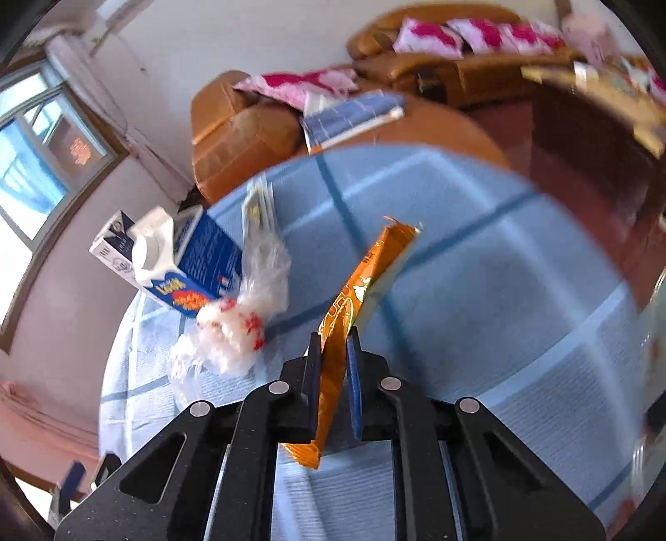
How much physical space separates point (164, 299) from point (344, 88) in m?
1.50

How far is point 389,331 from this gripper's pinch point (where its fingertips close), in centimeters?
4.8

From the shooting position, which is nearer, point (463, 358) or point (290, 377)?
point (290, 377)

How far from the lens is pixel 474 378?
0.12 meters

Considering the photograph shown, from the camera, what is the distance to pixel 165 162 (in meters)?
1.78

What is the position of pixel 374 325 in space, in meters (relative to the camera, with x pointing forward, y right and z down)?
(0.167, 0.029, 0.034)

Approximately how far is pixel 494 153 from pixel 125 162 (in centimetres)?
238.5

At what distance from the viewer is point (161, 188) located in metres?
1.87

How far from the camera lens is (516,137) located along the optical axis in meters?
1.02

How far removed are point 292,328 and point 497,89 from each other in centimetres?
199.8

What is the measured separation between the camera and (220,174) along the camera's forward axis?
2.820 feet

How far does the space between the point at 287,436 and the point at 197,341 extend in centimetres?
12.4

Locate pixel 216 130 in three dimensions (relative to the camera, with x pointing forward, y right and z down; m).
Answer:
(0.884, -0.472, -0.597)

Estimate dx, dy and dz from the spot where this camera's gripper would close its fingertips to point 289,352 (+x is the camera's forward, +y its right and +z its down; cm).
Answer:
(5.2, -3.0, 2.1)

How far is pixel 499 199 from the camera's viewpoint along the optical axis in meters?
0.17

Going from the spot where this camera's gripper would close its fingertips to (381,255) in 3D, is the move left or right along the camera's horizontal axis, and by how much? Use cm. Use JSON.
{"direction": "right", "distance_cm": 2.2}

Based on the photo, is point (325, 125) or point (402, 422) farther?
point (325, 125)

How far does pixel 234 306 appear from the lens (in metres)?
0.17

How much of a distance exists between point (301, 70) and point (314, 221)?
2242 millimetres

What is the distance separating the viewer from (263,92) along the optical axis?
93.8 cm

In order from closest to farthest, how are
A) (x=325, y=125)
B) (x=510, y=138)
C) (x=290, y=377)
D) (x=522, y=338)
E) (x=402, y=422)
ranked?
(x=402, y=422) → (x=290, y=377) → (x=522, y=338) → (x=325, y=125) → (x=510, y=138)

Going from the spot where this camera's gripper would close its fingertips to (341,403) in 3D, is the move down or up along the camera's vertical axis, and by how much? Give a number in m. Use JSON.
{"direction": "down", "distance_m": 0.043}

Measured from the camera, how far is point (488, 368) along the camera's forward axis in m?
0.12

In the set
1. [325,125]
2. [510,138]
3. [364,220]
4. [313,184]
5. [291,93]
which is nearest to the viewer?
[364,220]

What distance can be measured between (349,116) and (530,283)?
2.947ft

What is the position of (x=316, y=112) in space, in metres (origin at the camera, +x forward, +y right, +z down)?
(0.907, -0.052, -0.656)
